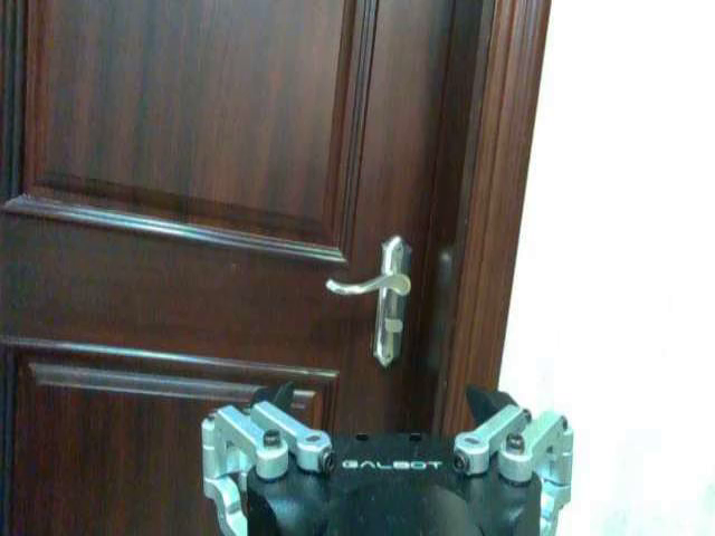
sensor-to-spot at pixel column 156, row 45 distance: 46.1 centimetres
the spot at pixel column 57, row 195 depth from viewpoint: 45.7 centimetres
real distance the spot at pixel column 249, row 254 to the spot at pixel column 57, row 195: 24.6 centimetres
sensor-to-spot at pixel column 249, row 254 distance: 50.3 centimetres
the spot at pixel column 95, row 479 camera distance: 50.1 centimetres
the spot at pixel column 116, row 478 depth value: 50.6 centimetres
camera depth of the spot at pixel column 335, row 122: 50.9 centimetres
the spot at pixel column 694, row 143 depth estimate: 50.0 centimetres
